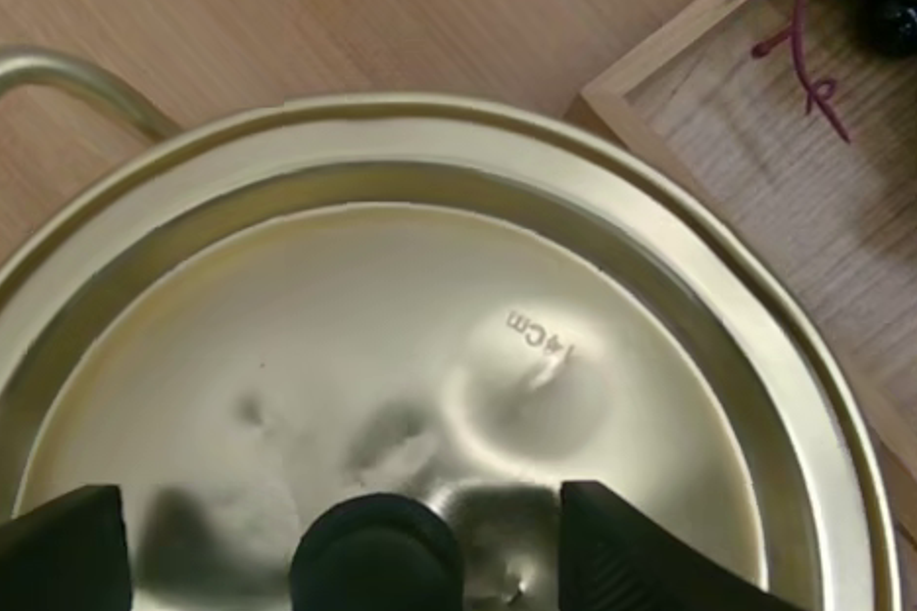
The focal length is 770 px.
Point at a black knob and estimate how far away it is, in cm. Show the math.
Location: (375, 598)
Edges: (290, 603), (463, 603)
Apparent span = 463 - 290 = 173 px
True span: about 2.3 cm
Depth = focal length * true span / apparent span = 770 * 2.3 / 173 = 10.2 cm
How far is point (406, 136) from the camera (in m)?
0.135
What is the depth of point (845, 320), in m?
0.199
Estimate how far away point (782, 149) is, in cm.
20.4
